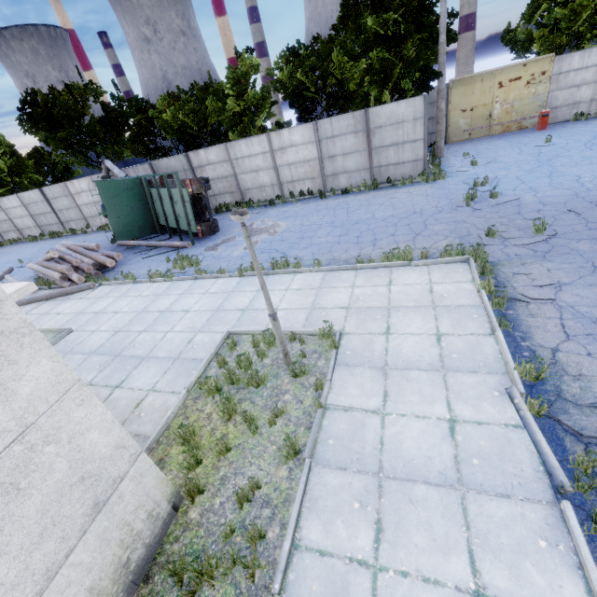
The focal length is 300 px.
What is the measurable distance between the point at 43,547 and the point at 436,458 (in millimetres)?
4511

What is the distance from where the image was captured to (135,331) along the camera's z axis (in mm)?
8969

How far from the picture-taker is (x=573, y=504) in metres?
3.45

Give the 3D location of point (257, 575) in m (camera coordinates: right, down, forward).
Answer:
(-0.48, 3.28, 3.54)

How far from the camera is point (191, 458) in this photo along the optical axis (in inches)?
197

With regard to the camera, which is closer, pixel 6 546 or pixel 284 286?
pixel 6 546

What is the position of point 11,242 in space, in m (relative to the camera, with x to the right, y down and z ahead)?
(-25.96, -5.02, 27.02)

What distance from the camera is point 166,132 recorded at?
79.4 feet

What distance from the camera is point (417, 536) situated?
351 centimetres

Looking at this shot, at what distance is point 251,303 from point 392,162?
12210 millimetres

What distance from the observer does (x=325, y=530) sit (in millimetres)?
3760

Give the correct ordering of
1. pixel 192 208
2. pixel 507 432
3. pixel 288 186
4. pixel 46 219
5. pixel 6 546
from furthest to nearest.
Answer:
1. pixel 46 219
2. pixel 288 186
3. pixel 192 208
4. pixel 507 432
5. pixel 6 546

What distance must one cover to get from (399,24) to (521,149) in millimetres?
9311

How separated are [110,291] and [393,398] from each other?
1179 centimetres

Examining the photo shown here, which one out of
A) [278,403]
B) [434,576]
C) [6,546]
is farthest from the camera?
[278,403]

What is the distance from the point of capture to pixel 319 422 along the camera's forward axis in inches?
195

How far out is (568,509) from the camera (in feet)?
10.8

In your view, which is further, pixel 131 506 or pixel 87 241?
pixel 87 241

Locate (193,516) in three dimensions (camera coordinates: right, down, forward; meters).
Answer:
(-1.49, 3.09, 4.24)

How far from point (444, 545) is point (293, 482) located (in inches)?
77.7

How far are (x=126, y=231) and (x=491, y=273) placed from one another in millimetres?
18106

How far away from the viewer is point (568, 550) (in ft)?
10.3
